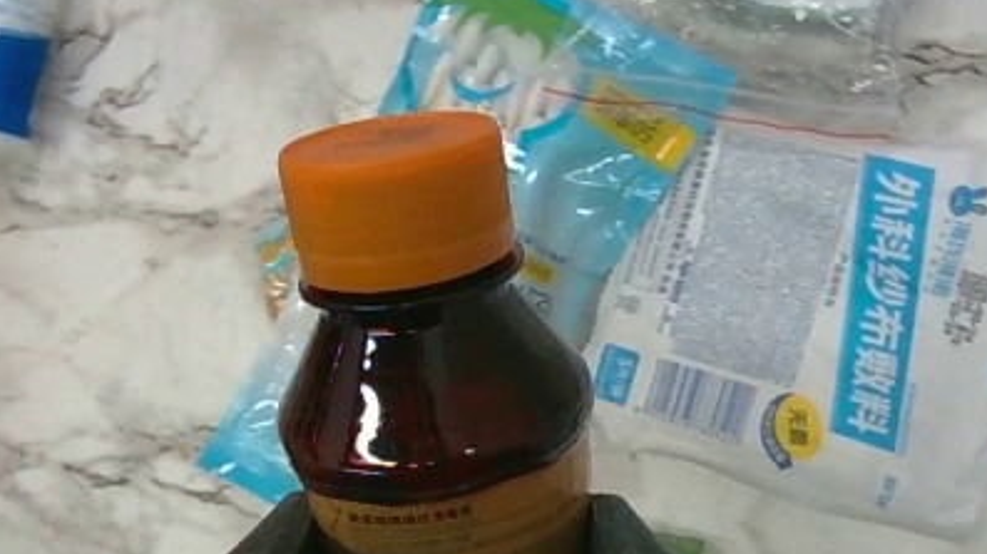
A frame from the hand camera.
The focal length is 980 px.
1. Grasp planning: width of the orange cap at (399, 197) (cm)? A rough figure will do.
3 cm, roughly.
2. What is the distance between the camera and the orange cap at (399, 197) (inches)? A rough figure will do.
Its depth is about 4 in.
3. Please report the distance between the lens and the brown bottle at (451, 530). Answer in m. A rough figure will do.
Close to 0.12 m.
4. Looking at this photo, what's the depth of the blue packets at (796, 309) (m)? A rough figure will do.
Around 0.26 m.
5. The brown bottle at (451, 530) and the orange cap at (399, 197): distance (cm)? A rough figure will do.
About 4 cm.
